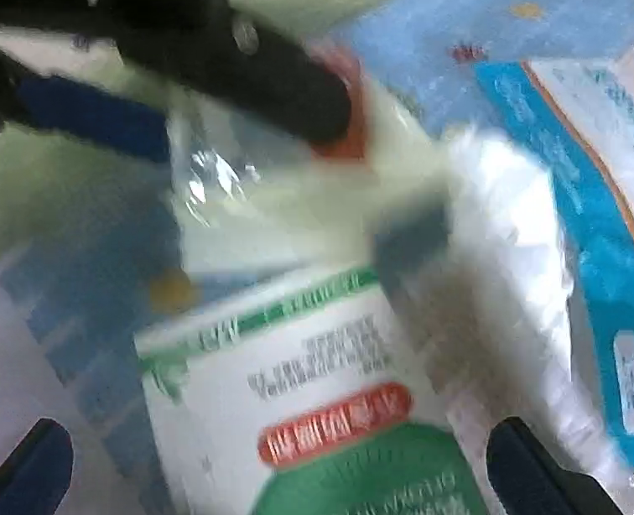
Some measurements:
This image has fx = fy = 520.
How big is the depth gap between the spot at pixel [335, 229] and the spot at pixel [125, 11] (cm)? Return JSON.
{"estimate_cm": 4.9}
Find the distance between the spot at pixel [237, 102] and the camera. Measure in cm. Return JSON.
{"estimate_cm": 9.5}
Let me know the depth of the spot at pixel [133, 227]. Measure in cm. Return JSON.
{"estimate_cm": 19.0}
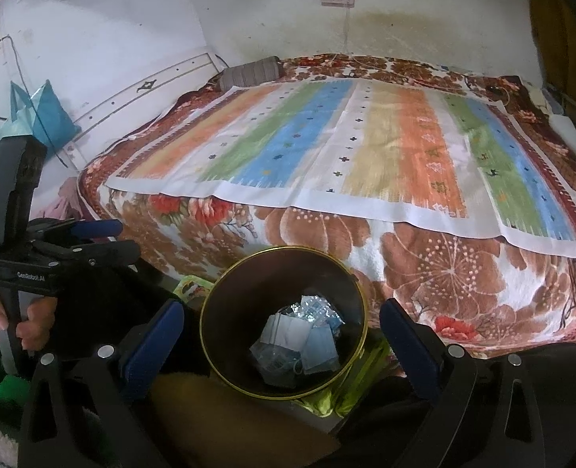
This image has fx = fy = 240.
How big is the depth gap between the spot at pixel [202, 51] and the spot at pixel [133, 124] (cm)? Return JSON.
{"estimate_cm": 28.2}
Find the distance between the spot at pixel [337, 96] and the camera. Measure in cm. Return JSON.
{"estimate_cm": 78.0}
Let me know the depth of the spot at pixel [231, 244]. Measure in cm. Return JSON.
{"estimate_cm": 48.1}
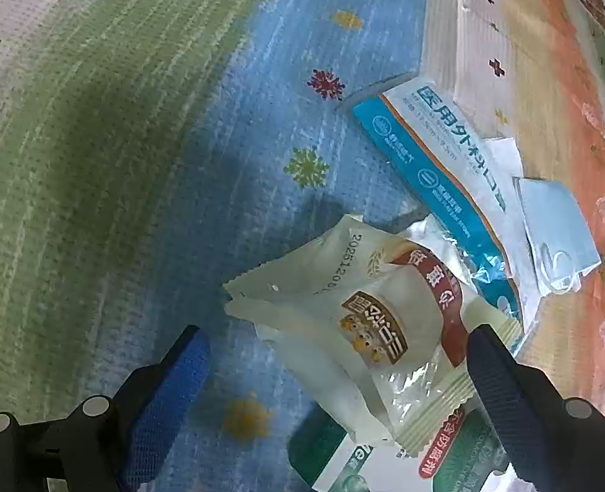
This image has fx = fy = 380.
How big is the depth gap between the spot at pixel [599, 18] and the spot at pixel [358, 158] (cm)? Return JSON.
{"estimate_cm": 34.7}
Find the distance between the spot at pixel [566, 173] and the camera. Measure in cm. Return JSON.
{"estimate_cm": 29.3}
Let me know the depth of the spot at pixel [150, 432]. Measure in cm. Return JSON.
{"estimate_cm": 7.5}
